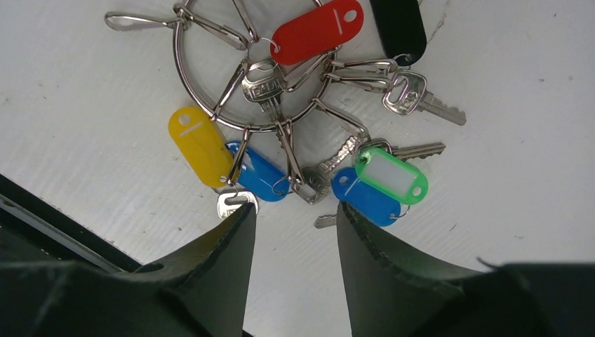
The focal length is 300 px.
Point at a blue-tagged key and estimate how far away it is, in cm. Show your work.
Position in the image: (263, 180)
Endpoints: (242, 164), (286, 194)
Span in pixels = sqrt((286 - 242)^2 + (194 - 164)^2) = 53 px
Real span ≈ 3.3 cm
Depth = focal length * real span / span in pixels = 300 * 3.3 / 53 = 18.7 cm
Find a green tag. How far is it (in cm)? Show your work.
Position in the image: (387, 173)
Endpoints: (358, 157), (426, 194)
Span in pixels = sqrt((426 - 358)^2 + (194 - 157)^2) = 77 px
Real span ≈ 4.9 cm
Depth = focal length * real span / span in pixels = 300 * 4.9 / 77 = 19.1 cm
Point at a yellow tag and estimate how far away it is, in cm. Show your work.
Position in the image: (195, 133)
Endpoints: (179, 110), (223, 176)
Span in pixels = sqrt((223 - 179)^2 + (176 - 110)^2) = 79 px
Real span ≈ 4.3 cm
Depth = focal length * real span / span in pixels = 300 * 4.3 / 79 = 16.3 cm
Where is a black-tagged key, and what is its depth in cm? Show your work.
Position in the image: (397, 15)
Endpoints: (379, 35), (422, 24)
Span in pixels = sqrt((422 - 379)^2 + (35 - 24)^2) = 44 px
Real span ≈ 2.2 cm
Depth = focal length * real span / span in pixels = 300 * 2.2 / 44 = 15.0 cm
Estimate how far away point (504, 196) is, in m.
0.197
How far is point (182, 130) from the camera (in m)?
0.163
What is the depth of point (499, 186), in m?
0.195
